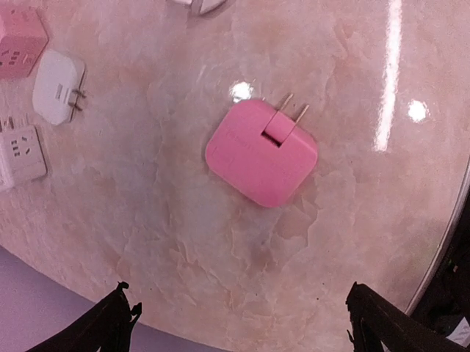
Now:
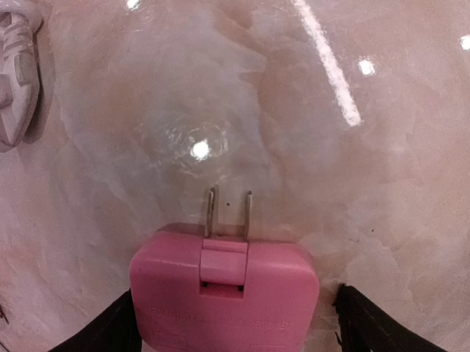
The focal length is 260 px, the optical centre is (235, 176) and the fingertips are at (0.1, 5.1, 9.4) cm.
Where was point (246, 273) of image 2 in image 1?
[288, 136]
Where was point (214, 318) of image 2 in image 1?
[258, 151]
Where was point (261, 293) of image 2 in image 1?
[288, 150]
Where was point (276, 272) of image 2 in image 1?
[301, 144]
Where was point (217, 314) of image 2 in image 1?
[261, 149]
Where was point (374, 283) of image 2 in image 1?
[338, 195]
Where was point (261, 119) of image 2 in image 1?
[330, 77]
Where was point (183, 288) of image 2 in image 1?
[252, 128]
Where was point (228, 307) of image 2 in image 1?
[268, 149]
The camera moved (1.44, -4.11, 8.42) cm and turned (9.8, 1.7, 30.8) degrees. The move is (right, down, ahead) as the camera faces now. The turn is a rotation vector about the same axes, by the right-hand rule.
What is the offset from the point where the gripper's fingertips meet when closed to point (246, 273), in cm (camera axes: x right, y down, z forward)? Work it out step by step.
Same point in image 1: (288, 136)
Lens distortion: small
Without the rotation = (288, 136) rotated by (-9.8, -1.7, -30.8) degrees = (264, 160)
Shift in y = 160 - 273 = -113 px
Pixels from centre = 160 - 176 = -16 px
Depth = (focal length · move down - pixels from centre · move ahead) / shift = (260 · (-4.11) - (-16) · 8.42) / (-113) = (-1068.6 - (-134.72)) / (-113) = -933.88 / (-113) = 8.3 cm
Right of the camera = (x - centre x) · depth / focal length = (246 - 235) · 8.3 / 260 = 0.4 cm
Down from the camera = (y - centre y) · depth / focal length = (273 - 176) · 8.3 / 260 = 3.1 cm
Offset = (right, down, depth) - fingertips = (0.4, 3.1, 8.3) - (0.1, 5.1, 9.4) = (0.3, -2.0, -1.1) cm
Would the fingertips close on that exact spot? no
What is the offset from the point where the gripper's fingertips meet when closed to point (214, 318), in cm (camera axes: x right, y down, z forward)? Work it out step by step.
Same point in image 1: (258, 151)
Lens distortion: too large to triangulate
Depth by eye ≈ 8.1 cm
Right of the camera ≈ -0.8 cm
Down from the camera ≈ 4.9 cm
Offset = (right, down, depth) - fingertips = (-0.8, 4.9, 8.1) - (0.1, 5.1, 9.4) = (-0.9, -0.2, -1.3) cm
Would the fingertips close on that exact spot? yes
